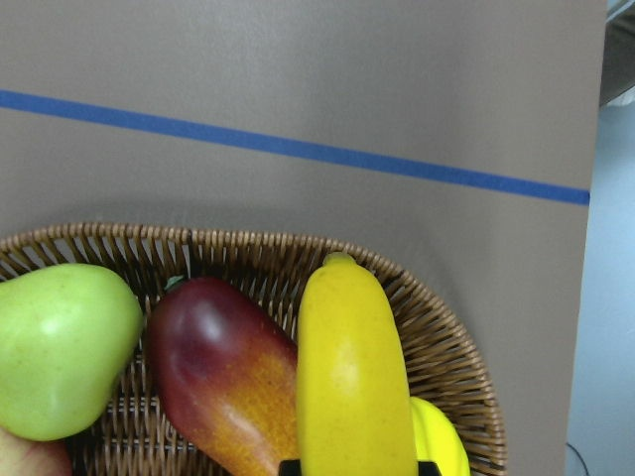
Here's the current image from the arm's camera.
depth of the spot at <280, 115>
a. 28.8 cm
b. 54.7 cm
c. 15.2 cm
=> a
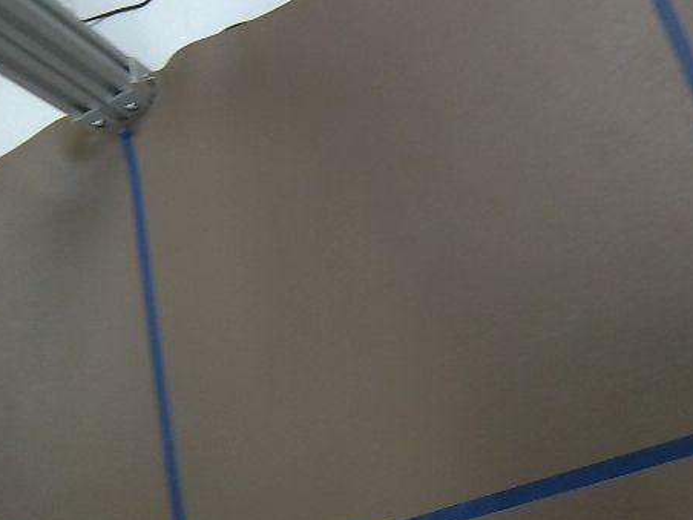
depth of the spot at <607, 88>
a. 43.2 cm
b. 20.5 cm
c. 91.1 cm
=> a
